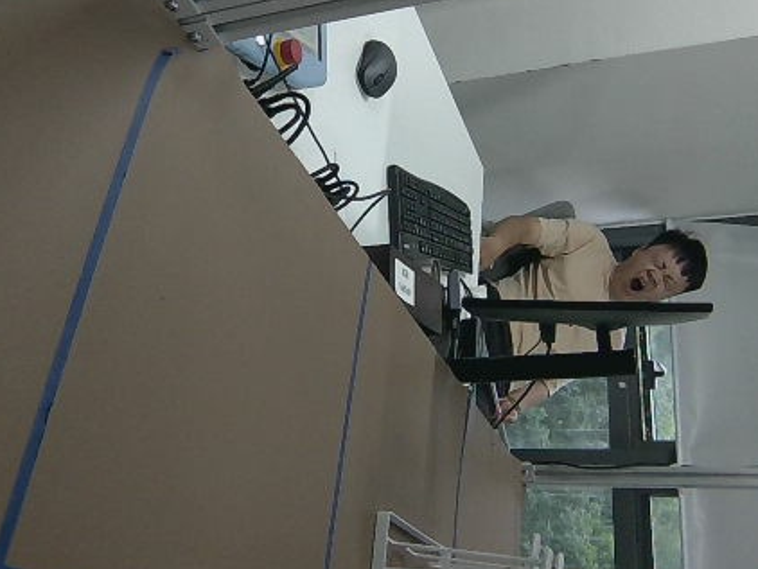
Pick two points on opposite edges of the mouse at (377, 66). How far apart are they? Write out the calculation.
Actual span: about 8.5 cm
Edge pixels: (377, 42), (377, 97)
Span in the image = 97 - 42 = 55 px
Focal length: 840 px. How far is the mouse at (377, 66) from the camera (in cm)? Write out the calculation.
Distance from the camera = focal length * actual span / span in the image = 840 * 8.5 / 55 = 129.8 cm
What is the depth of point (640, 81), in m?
2.454
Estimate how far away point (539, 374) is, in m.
1.336
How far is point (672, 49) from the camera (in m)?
2.322
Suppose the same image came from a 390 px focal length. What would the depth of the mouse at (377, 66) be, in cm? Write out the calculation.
Distance from the camera = focal length * actual span / span in the image = 390 * 8.5 / 55 = 60.3 cm
